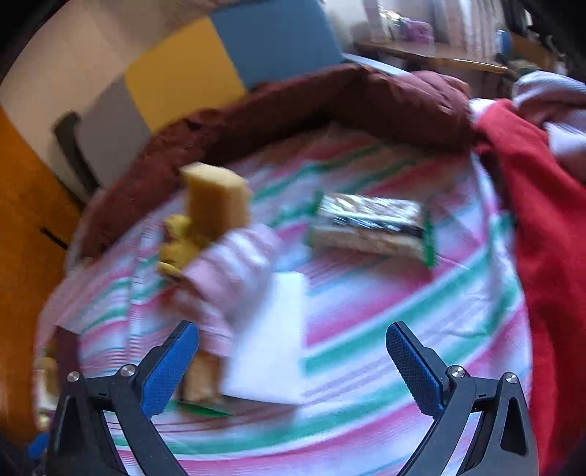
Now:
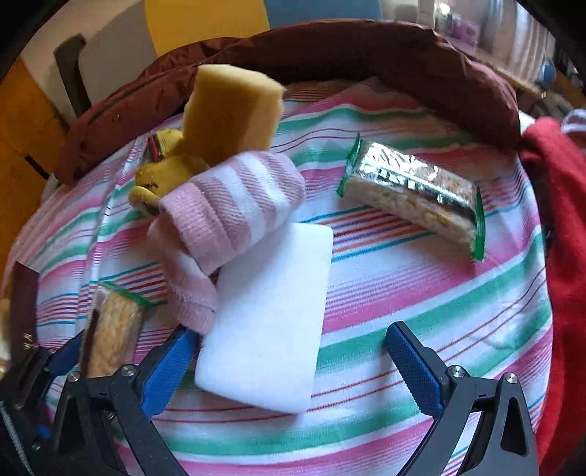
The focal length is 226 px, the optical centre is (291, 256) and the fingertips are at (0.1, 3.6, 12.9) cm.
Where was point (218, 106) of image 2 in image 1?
[205, 201]
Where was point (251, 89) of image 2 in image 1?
[223, 187]
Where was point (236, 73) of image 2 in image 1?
[212, 174]
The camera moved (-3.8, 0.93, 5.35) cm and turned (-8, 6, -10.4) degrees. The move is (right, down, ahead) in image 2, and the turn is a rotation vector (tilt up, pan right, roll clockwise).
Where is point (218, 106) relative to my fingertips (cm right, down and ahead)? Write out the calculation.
In image 1: (205, 201)
Lens distortion: too large to triangulate
Depth ~ 12.8 cm
Right of the camera ~ -5.2 cm
Down from the camera ~ -10.7 cm
Offset = (right, down, depth) - fingertips = (-5.2, -10.7, 12.8) - (0.1, 3.6, 12.9) = (-5.3, -14.3, -0.1) cm
Between the fingers? no
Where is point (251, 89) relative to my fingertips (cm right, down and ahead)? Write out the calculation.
In image 1: (223, 187)
Lens distortion: too large to triangulate
Depth ~ 11.3 cm
Right of the camera ~ -2.6 cm
Down from the camera ~ -10.7 cm
Offset = (right, down, depth) - fingertips = (-2.6, -10.7, 11.3) - (0.1, 3.6, 12.9) = (-2.7, -14.3, -1.6) cm
Between the fingers? no
